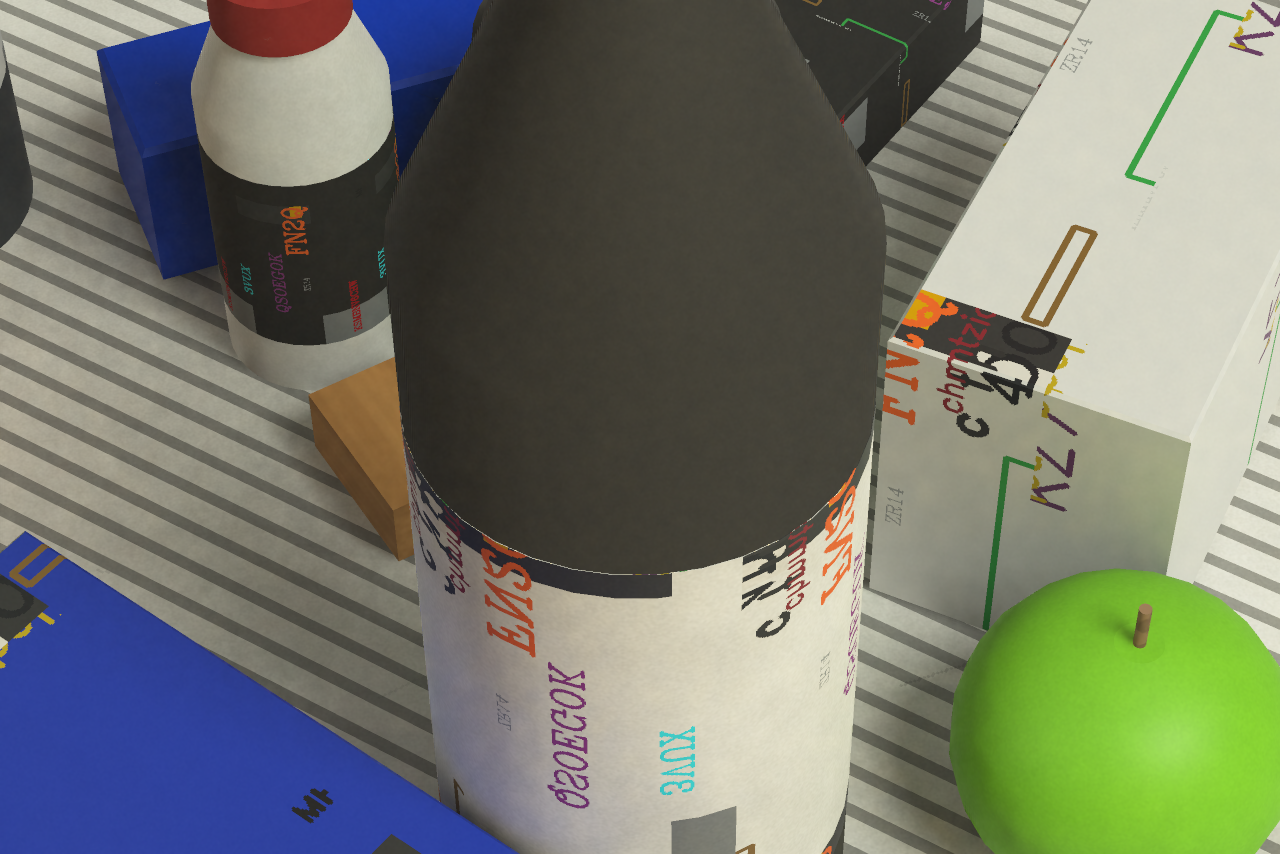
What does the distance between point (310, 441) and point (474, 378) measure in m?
0.245

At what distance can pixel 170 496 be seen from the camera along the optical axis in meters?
0.669

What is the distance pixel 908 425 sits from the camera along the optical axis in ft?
1.989

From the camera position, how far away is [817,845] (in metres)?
0.544

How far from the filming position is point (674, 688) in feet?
1.584

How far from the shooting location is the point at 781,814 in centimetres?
52.3

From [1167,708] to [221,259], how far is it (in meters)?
0.240

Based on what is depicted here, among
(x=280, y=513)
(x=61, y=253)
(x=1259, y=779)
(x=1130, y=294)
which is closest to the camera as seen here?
(x=1259, y=779)

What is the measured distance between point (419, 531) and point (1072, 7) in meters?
0.343

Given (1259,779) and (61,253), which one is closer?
(1259,779)

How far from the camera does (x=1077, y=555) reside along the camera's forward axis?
611 mm

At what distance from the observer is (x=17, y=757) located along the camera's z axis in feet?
1.763

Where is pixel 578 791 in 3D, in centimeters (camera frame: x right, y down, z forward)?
(-1.0, 6.1, 50.6)

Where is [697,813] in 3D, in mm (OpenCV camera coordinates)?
(10, 65, 510)

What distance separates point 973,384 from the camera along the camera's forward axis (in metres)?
0.589

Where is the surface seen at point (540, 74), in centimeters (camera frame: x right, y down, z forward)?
(-1.4, -4.8, 41.7)

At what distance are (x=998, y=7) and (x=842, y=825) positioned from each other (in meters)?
0.287

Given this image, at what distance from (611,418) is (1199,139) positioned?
23.5 cm

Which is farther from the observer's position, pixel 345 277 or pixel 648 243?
pixel 345 277

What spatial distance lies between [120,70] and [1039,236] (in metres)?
0.224

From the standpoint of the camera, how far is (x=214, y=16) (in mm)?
624

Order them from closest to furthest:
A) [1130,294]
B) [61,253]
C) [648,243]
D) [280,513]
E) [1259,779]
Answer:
[648,243] < [1259,779] < [1130,294] < [280,513] < [61,253]

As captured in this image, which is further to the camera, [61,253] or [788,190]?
[61,253]
